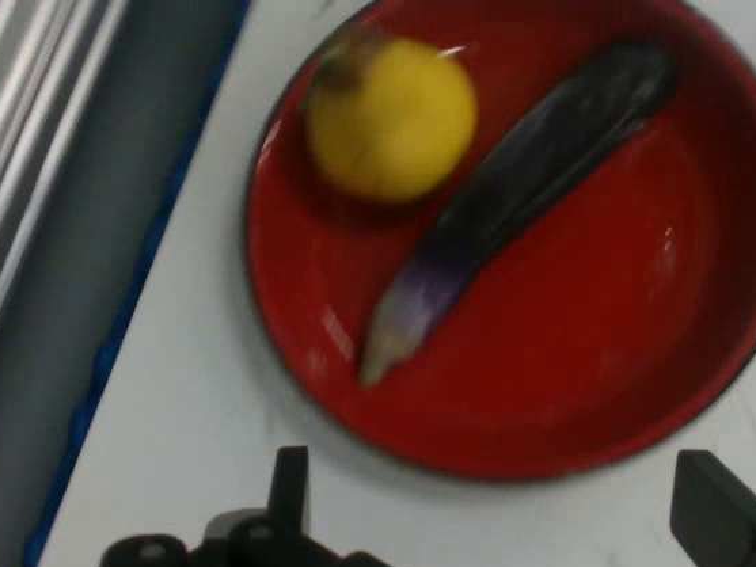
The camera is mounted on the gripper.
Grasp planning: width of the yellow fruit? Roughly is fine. It's about 77 millimeters across.
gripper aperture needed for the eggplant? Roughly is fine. Somewhere near 35 millimeters.
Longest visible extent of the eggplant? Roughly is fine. around 188 millimeters
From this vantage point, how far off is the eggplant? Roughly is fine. Estimated at 378 millimeters.
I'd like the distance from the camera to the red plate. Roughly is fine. It's 374 millimeters away.
